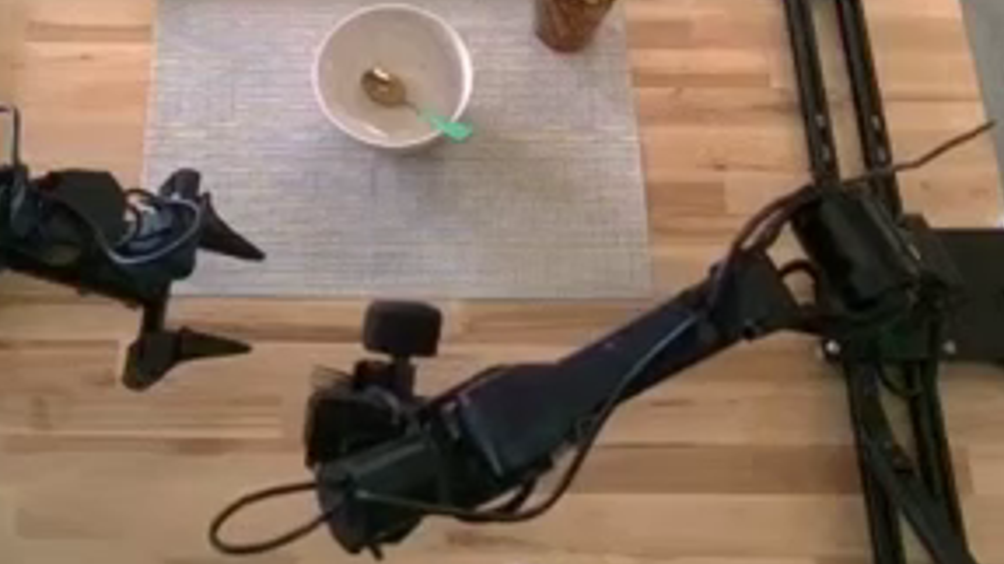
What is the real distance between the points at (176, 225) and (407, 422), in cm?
22.8
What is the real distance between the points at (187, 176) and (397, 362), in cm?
23.4
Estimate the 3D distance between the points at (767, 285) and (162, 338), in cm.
45.0
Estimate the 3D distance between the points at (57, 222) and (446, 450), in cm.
31.4
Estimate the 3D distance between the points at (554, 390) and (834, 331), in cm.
17.6
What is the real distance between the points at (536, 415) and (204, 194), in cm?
35.5
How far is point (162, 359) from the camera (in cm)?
86.0
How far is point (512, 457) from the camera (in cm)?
71.7
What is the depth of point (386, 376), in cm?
88.0
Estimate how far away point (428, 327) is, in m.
0.88
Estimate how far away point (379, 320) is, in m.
0.87
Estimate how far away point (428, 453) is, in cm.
75.2
